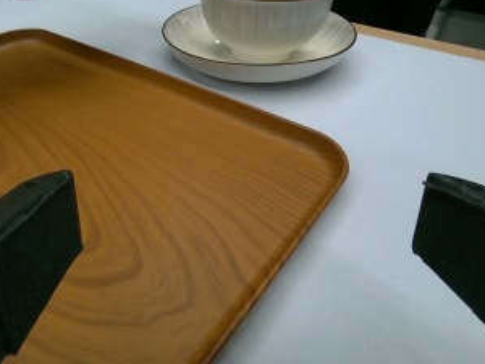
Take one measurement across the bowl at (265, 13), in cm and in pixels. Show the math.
True size ~ 12.3 cm
Opposite edges: (204, 19), (325, 19)
Size in the image = 325 - 204 = 121 px
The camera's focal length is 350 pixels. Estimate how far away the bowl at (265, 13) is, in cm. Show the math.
Depth = focal length * true size / size in the image = 350 * 12.3 / 121 = 35.6 cm
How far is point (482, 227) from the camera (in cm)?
7.4
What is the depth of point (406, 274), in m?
0.21
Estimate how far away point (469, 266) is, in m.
0.08
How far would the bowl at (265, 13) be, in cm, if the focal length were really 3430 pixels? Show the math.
Depth = focal length * true size / size in the image = 3430 * 12.3 / 121 = 348.7 cm
